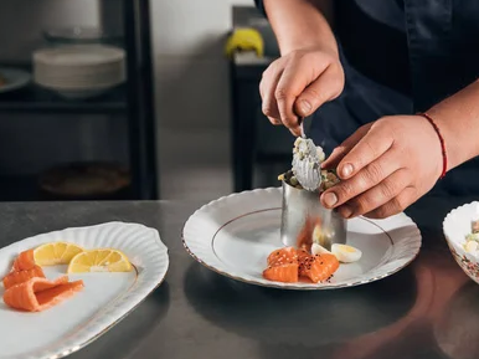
(1) How long is the white round plate @ <259, 235>, measured along its longest visible side in m?
Solution: The overall length of the white round plate @ <259, 235> works out to 0.27 metres.
(2) How long is the red string bracelet, measured along its longest visible side in m?
Solution: The overall length of the red string bracelet works out to 0.08 metres.
(3) How long is the lemon slice @ <99, 262>, measured along its longest visible side in m?
Solution: The overall length of the lemon slice @ <99, 262> works out to 0.06 metres.
(4) How far does the lemon slice @ <99, 262> lie from the point of view of this shot in m?
Solution: The z-distance from the camera to the lemon slice @ <99, 262> is 1.27 metres.
(5) Judging by the image, how wide do you think the salmon slice @ <40, 293> is in m?
Solution: The breadth of the salmon slice @ <40, 293> is about 0.03 metres.
